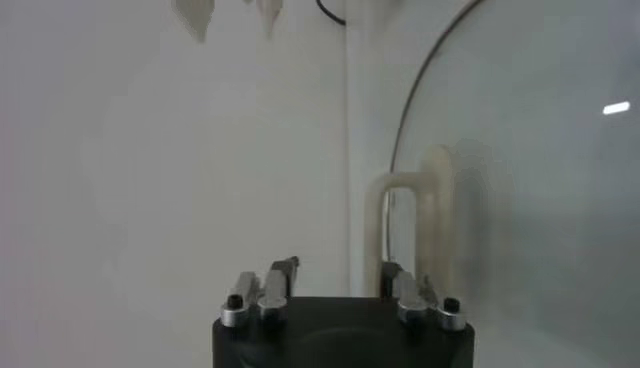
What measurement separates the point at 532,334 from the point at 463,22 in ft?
0.653

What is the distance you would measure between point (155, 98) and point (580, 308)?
23.22 inches

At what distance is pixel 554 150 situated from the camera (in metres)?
0.157

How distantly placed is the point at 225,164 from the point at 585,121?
1.605 ft

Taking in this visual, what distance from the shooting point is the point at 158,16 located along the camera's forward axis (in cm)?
53.9

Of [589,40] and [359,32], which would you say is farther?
[359,32]

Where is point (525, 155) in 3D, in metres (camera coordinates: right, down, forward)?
(0.109, -0.016, 0.175)

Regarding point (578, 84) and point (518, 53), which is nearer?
point (578, 84)

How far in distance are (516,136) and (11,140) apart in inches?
27.45

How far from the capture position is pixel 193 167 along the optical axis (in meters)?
0.543

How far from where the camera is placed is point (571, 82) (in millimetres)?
148

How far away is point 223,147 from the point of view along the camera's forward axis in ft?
1.796

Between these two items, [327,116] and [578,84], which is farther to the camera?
[327,116]

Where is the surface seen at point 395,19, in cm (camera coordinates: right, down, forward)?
(7.7, -17.2, 34.0)

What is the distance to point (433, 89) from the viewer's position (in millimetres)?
269

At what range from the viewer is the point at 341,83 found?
560mm

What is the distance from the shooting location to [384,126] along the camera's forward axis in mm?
380
